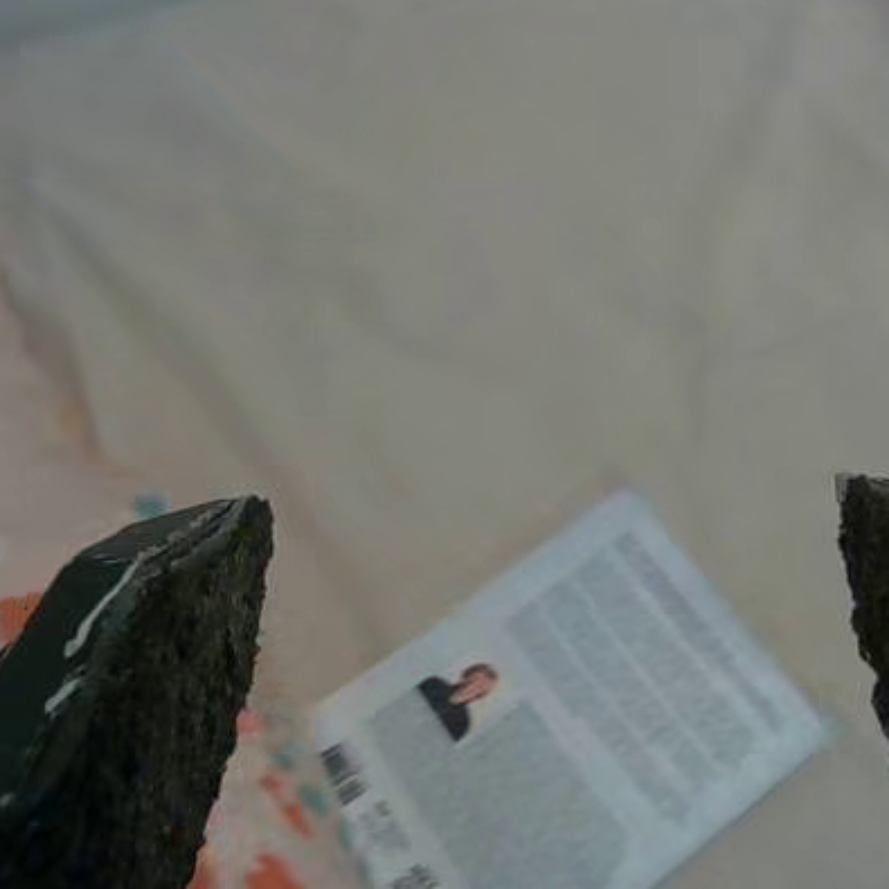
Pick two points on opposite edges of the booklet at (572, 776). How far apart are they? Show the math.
Actual size ≈ 13.9 cm
Endpoints: (443, 621), (661, 882)
Size in pixels = √((661 - 443)² + (882 - 621)²) = 340 px
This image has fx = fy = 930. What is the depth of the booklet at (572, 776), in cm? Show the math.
Distance = focal length · actual size / size in pixels = 930 · 13.9 / 340 = 38.0 cm
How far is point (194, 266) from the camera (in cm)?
61.7
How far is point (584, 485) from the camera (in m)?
0.48
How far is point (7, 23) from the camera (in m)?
0.83
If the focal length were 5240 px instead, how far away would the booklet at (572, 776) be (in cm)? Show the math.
Distance = focal length · actual size / size in pixels = 5240 · 13.9 / 340 = 214.2 cm
